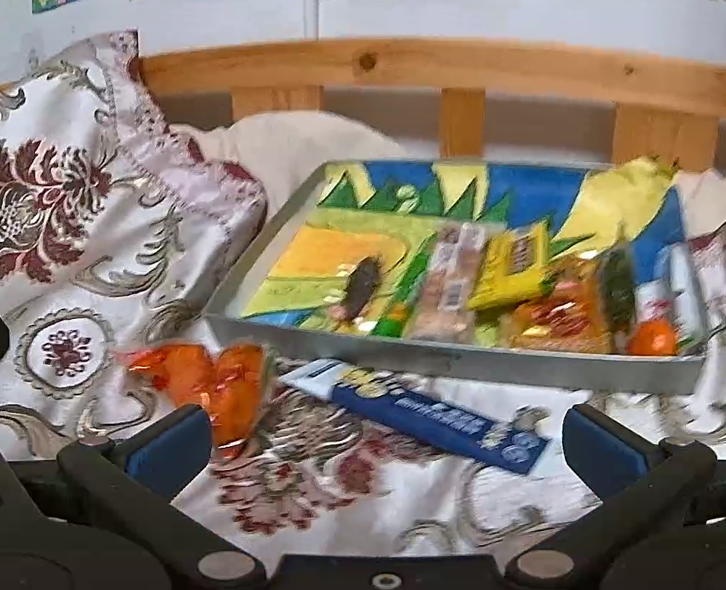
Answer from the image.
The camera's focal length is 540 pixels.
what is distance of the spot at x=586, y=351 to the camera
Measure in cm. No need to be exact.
The spot at x=586, y=351 sits about 31cm away.
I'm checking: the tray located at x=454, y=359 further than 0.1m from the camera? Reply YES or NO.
YES
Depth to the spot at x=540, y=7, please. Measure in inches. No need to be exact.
That's 21in.
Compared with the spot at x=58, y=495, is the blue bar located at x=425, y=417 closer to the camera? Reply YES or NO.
NO
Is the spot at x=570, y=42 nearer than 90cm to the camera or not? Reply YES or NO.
YES
